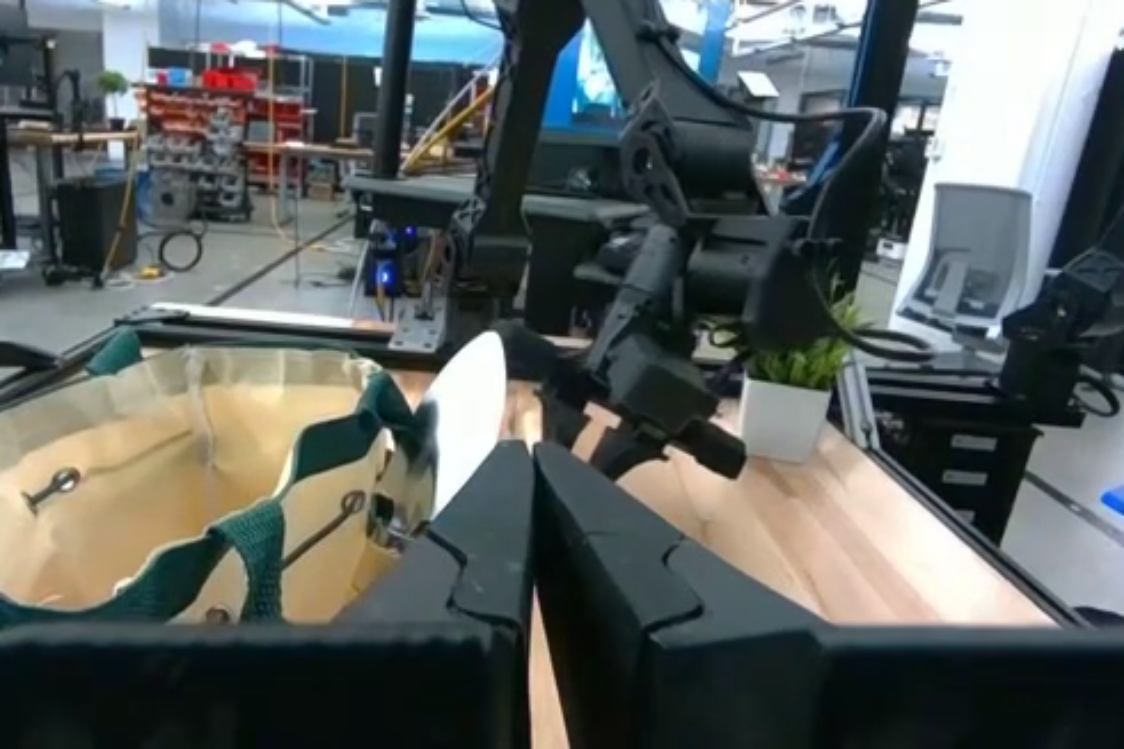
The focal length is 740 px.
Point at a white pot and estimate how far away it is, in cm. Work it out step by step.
Position in the image: (781, 415)
Edge pixels: (741, 415), (820, 428)
Size in pixels = sqrt((820 - 741)^2 + (428 - 415)^2) = 80 px
Actual size: about 5.1 cm
Distance = focal length * actual size / size in pixels = 740 * 5.1 / 80 = 47.2 cm
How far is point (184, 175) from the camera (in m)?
3.968
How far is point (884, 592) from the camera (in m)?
0.357
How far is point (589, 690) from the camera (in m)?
0.074
